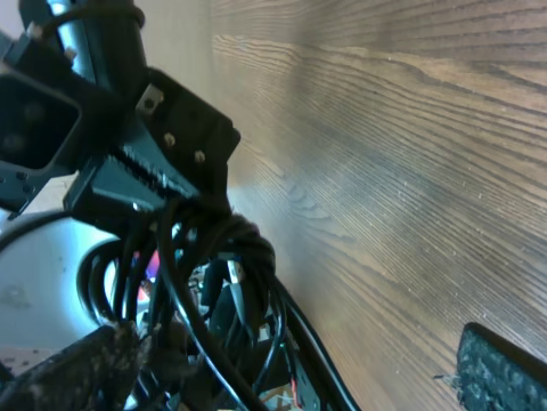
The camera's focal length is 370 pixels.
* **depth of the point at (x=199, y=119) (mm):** 233
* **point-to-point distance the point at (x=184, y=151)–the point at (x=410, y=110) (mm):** 147
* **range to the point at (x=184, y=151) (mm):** 219
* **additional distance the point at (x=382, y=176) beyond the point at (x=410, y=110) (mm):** 43
